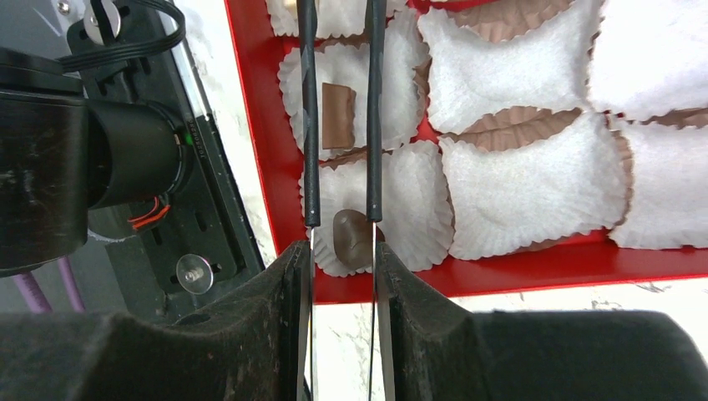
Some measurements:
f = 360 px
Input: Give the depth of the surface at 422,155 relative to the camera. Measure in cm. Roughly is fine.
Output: 20 centimetres
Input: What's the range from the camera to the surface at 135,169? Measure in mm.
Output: 201 millimetres
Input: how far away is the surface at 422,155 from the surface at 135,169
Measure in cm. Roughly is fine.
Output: 16 centimetres
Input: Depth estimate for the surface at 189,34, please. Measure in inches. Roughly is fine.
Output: 9 inches
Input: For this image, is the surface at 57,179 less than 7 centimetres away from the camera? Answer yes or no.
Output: no
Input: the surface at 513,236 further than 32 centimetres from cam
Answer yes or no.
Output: no
